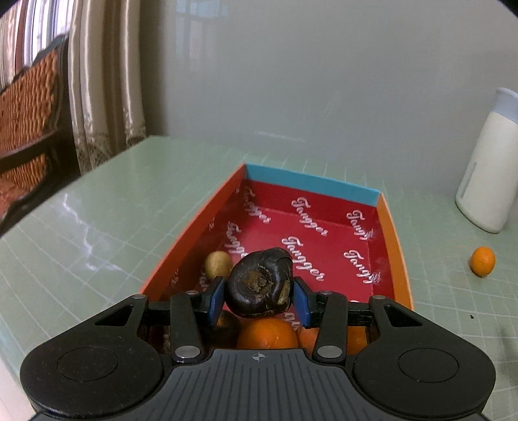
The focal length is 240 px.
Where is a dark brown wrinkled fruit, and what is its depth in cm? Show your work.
Position in the image: (259, 282)
Opposite edges: (225, 284), (292, 281)
Size in pixels = √((292 − 225)² + (284 − 281)²) = 67 px
Real size ≈ 3.8 cm
Depth = focal length × real size ÷ size in pixels = 240 × 3.8 ÷ 67 = 13.6 cm
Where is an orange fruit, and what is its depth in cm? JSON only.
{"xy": [261, 334], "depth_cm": 13.4}
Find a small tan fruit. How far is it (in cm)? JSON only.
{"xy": [218, 262], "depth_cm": 19.7}
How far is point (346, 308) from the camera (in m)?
0.086
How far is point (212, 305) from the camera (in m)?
0.103
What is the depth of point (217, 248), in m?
0.238
